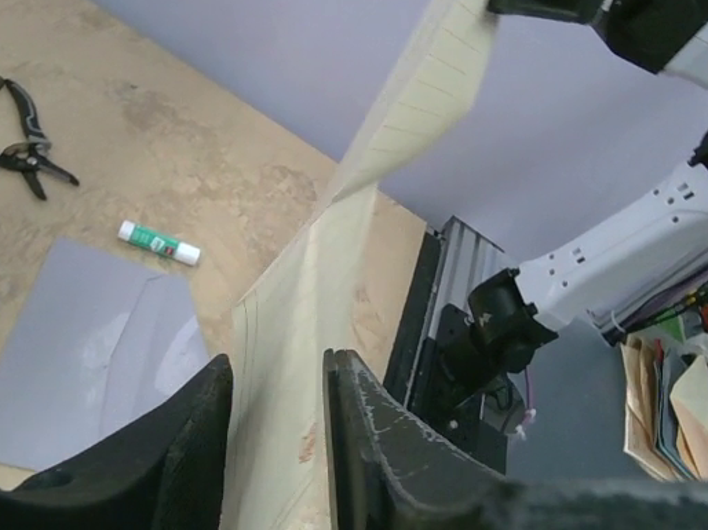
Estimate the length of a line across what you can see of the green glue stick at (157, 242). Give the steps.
Real size ≈ 8.2 cm
Edge pixels: (120, 228), (197, 258)
Size in pixels = √((197 − 120)² + (258 − 228)²) = 83 px
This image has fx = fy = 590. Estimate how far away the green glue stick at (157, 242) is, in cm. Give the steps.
Depth = focal length × real size ÷ size in pixels = 590 × 8.2 ÷ 83 = 58.3 cm
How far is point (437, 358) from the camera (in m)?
0.700
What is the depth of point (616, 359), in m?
0.890
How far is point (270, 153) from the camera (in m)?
0.815
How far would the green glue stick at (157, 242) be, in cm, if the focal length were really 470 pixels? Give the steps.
Depth = focal length × real size ÷ size in pixels = 470 × 8.2 ÷ 83 = 46.4 cm
